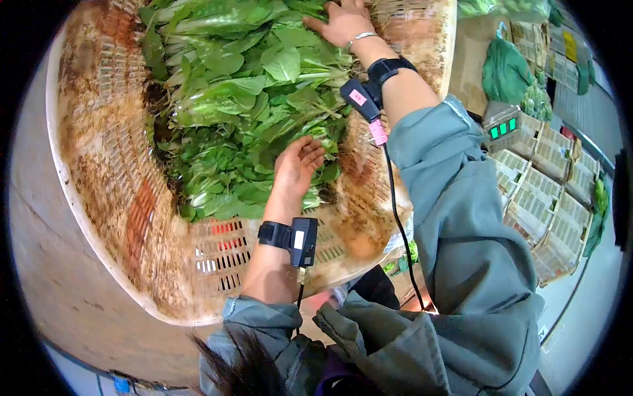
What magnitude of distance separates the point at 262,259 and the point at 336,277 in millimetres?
161

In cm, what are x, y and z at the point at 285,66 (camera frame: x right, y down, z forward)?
(-5.5, -21.3, 27.2)

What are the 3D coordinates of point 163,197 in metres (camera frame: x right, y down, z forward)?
(-0.331, -0.003, 0.336)

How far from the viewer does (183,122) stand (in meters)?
0.30

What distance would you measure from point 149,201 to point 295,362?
0.34 meters

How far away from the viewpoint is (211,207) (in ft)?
1.43

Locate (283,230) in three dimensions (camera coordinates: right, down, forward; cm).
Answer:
(-5.2, 4.5, 29.1)

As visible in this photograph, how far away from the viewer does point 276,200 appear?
309mm

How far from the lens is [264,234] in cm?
29.2

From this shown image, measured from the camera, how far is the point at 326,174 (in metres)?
0.51

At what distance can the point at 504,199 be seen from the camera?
86.0 centimetres

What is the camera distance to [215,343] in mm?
180

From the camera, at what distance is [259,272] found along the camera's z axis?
0.27 metres

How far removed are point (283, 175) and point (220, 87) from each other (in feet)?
0.60

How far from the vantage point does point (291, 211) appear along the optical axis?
0.31 meters
